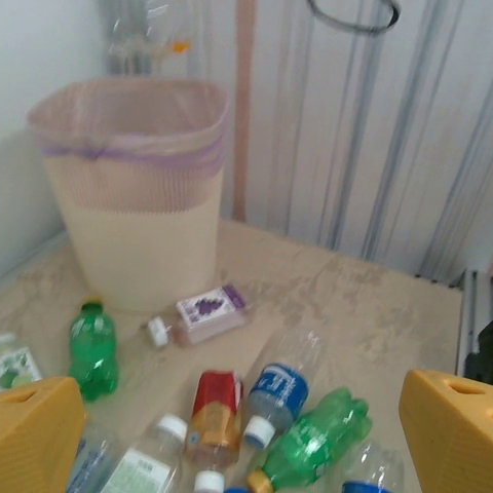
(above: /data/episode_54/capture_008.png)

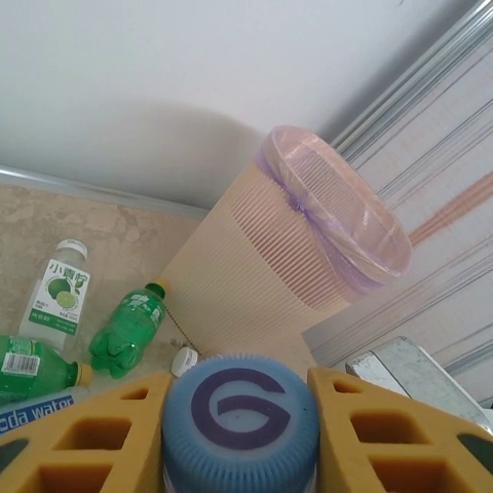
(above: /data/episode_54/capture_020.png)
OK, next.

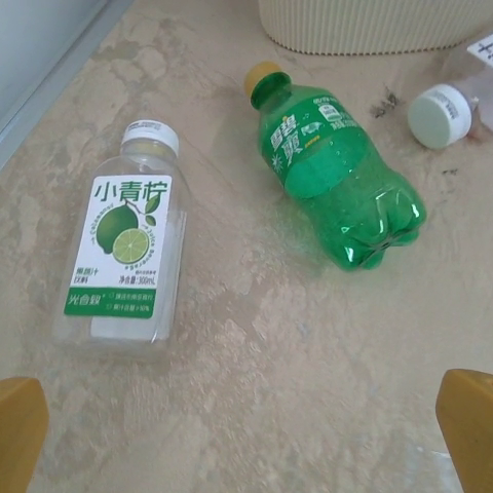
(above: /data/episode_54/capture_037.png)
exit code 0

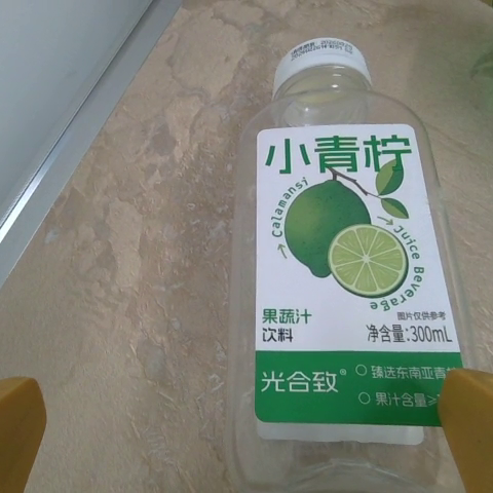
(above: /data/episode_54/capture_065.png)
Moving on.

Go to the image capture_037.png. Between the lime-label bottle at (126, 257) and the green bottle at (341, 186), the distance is 13.0cm.
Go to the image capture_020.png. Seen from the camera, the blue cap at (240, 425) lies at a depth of 7.7cm.
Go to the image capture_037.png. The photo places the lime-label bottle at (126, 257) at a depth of 23.4cm.
